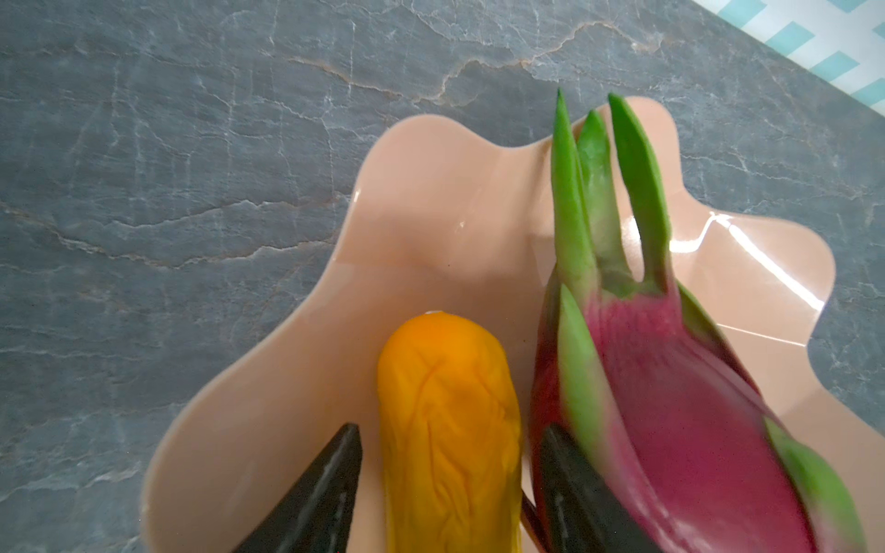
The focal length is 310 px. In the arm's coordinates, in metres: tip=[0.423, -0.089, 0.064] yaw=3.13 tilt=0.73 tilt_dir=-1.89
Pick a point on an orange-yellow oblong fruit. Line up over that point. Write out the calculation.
Orange-yellow oblong fruit: at (447, 396)
Spot straight below the gripper: (444, 446)
Error right in the image ≈ -0.001 m
Error up in the image ≈ 0.015 m
Image right, in the arm's axes = (cos(yaw), sin(yaw)) = (cos(3.13), sin(3.13)) = (-1.000, 0.012)
Image up, in the arm's axes = (-sin(yaw), cos(yaw)) = (-0.012, -1.000)
Move = error right · image right + error up · image up = -0.001 · (-1.000, 0.012) + 0.015 · (-0.012, -1.000) = (0.001, -0.015) m
Target = tip + move = (0.423, -0.089) + (0.001, -0.015) = (0.424, -0.104) m
Distance to move = √(0.001² + (-0.015)²) = 0.015 m
Lined up already (within 0.02 m)? 0.015 < 0.02, so yes
